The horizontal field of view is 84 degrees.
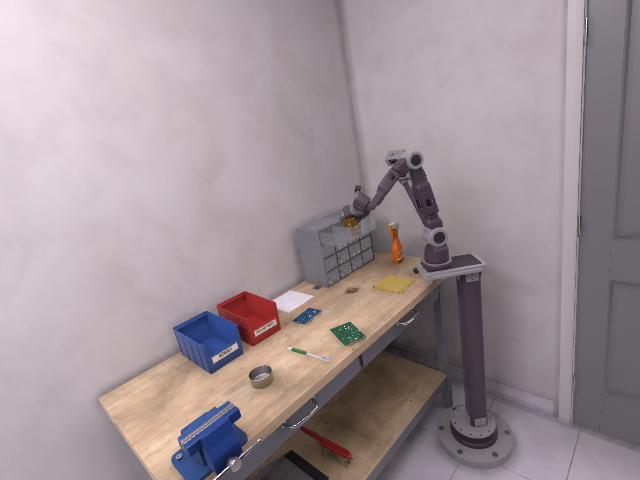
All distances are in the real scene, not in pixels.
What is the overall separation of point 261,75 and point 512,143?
3.822ft

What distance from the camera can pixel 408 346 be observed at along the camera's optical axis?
2.425 meters

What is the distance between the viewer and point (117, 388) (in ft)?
4.213

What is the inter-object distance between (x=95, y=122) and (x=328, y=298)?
1.132 meters

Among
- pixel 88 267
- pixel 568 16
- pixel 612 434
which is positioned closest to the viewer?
pixel 88 267

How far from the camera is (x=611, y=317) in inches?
61.16

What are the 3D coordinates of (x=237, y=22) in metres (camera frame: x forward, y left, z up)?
(1.522, 0.351, 0.925)

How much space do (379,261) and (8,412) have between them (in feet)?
5.294

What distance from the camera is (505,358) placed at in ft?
6.423

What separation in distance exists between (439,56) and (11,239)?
5.943ft

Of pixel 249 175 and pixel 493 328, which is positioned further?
pixel 493 328

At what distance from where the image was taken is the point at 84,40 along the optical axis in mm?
1145

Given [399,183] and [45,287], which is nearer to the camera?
[45,287]

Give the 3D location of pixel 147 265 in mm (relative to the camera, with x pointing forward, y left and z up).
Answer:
(1341, 646, -95)

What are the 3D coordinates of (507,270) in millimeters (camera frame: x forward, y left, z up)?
(1790, -937, -152)

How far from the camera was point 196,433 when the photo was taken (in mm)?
841

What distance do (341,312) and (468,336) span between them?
602mm

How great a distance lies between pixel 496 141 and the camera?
1.628m

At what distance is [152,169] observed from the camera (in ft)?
4.348

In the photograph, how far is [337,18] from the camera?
6.377 ft

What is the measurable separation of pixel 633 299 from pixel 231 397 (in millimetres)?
1624

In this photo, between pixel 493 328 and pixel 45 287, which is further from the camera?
pixel 493 328

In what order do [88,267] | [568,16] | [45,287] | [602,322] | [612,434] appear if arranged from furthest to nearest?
1. [612,434]
2. [602,322]
3. [568,16]
4. [88,267]
5. [45,287]
